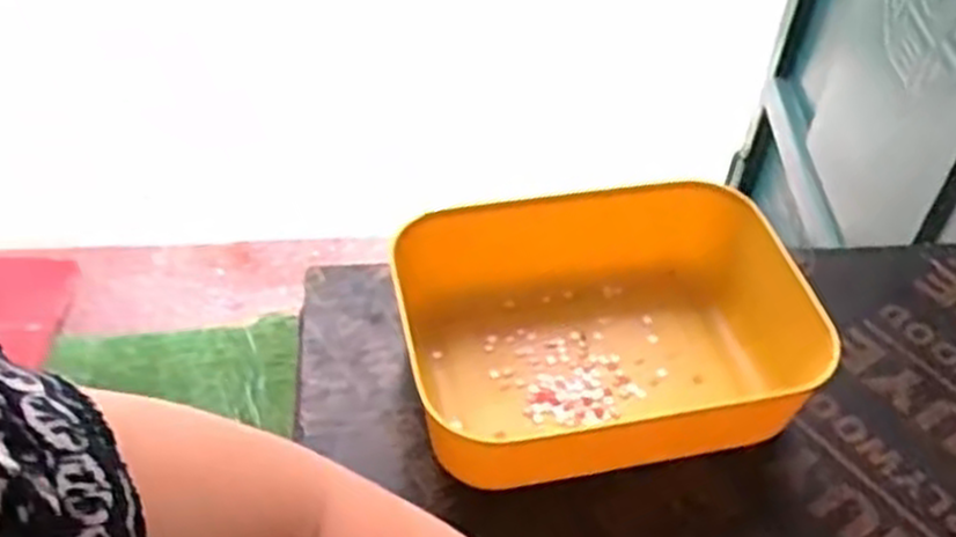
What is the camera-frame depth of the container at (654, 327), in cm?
45.3
